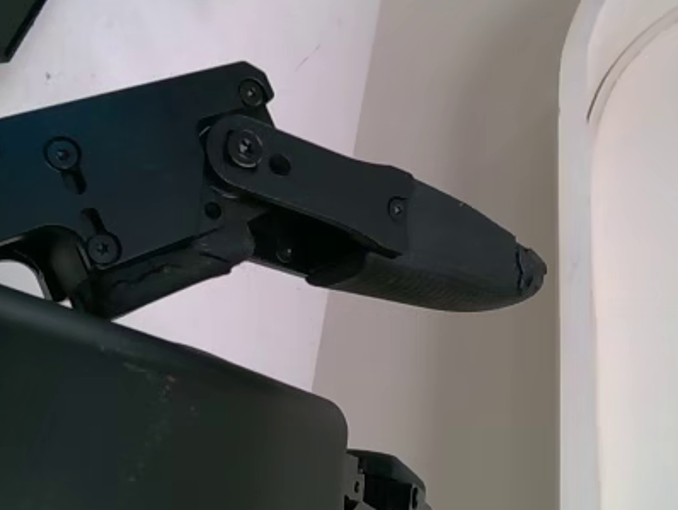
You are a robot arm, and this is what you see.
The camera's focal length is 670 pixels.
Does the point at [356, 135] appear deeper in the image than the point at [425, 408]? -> Yes
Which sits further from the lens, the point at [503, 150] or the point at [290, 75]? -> point at [503, 150]
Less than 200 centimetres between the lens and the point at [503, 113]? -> Yes
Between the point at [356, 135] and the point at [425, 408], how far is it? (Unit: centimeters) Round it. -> 38
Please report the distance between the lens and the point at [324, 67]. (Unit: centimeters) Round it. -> 76
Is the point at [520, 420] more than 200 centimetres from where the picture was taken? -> No
